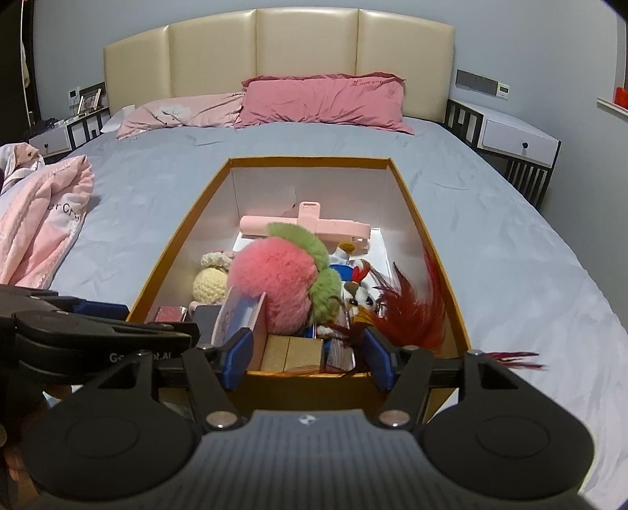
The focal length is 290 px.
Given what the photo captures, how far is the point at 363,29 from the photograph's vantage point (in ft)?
3.034

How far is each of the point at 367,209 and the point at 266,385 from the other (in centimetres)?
30.8

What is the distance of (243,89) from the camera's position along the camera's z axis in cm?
109.3

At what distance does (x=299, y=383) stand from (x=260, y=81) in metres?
1.277

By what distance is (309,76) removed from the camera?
1.073 meters

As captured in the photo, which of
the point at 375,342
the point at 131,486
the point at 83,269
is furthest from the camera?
the point at 83,269

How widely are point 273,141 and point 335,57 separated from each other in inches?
24.33

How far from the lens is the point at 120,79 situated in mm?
965

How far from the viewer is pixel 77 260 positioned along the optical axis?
0.365 m

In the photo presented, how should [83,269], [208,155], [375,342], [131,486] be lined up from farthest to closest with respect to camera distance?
[208,155] → [83,269] → [375,342] → [131,486]

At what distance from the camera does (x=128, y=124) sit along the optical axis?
0.972 m

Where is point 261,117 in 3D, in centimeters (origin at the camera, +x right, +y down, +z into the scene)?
(-21.9, -58.6, 98.6)

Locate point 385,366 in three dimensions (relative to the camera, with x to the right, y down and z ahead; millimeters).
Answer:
(23, 34, 99)

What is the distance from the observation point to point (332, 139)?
0.832 metres

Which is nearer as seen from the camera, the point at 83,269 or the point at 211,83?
the point at 83,269

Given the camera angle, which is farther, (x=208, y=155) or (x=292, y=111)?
(x=292, y=111)

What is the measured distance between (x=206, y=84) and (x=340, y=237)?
1.206m

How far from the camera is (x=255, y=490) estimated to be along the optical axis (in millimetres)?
37

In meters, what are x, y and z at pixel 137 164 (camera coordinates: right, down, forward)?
(-0.523, -0.309, 0.682)

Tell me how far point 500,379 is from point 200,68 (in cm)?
146.0

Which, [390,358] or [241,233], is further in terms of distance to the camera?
[241,233]

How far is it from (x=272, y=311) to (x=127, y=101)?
60.83 inches

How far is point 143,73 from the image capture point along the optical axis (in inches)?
38.08
